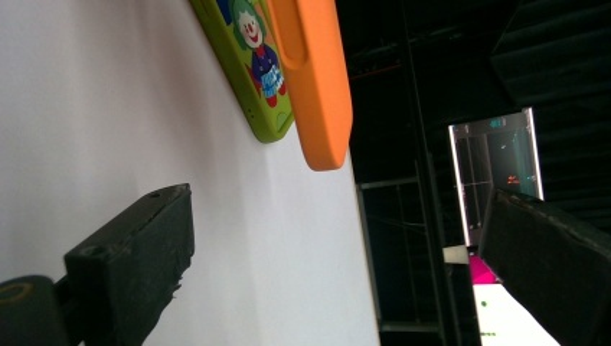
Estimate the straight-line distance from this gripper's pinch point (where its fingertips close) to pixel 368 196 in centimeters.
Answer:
172.8

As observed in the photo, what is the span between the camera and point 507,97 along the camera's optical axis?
157.2cm

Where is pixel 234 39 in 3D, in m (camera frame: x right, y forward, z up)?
(-0.043, 0.189, 0.081)

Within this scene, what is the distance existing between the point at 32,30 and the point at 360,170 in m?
1.726

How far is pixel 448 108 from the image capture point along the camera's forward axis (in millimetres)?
1639

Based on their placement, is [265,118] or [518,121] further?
[518,121]

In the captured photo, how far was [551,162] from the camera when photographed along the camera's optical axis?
1.939 metres

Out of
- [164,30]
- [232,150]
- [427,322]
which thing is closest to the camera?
[164,30]

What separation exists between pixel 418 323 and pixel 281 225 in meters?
1.732

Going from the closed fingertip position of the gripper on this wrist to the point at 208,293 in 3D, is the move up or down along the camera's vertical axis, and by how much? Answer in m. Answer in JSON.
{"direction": "down", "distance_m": 0.053}

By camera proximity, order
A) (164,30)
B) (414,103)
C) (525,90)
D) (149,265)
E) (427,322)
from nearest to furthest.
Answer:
(149,265)
(164,30)
(414,103)
(427,322)
(525,90)

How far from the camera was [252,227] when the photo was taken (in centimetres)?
19.8

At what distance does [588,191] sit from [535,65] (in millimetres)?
838

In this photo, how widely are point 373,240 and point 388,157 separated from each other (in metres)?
0.496

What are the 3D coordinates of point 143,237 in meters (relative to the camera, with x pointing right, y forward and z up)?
(-0.032, 0.062, -0.013)

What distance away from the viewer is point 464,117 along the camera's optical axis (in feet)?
5.119

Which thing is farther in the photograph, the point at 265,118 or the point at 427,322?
the point at 427,322

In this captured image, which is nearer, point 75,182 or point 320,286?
point 75,182

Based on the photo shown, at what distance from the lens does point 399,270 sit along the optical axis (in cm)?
183.9

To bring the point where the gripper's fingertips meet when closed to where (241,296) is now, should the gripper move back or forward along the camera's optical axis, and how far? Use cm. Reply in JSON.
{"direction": "forward", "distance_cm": 6.4}

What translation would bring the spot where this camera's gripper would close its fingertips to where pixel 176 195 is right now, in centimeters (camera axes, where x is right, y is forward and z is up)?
(-4.1, -3.5, 0.1)

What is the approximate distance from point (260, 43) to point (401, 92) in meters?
1.689

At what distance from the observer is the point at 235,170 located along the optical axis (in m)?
0.190

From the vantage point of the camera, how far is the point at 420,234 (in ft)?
5.819

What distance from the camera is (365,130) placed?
5.548ft

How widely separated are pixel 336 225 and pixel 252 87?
0.197 m

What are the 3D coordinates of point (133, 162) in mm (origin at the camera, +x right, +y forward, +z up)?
(-70, 127, 4)
